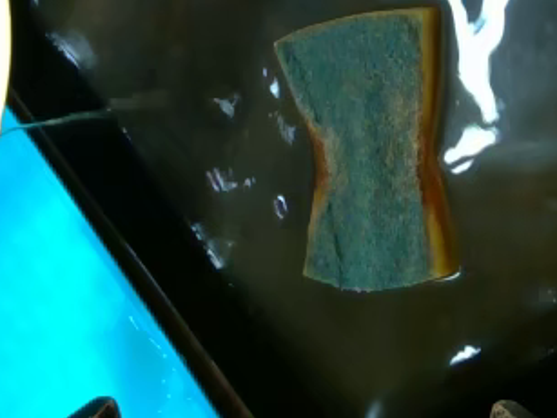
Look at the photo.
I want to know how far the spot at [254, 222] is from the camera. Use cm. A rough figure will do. It's about 25 centimetres away.
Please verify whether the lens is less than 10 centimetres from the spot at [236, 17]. Nope.
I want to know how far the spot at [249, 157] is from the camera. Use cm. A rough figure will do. The depth is 24 centimetres.
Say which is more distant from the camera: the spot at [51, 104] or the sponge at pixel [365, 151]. I'd go with the spot at [51, 104].
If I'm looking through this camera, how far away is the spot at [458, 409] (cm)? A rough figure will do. Maybe 23 centimetres.
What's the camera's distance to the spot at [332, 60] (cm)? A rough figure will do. 20 centimetres from the camera.
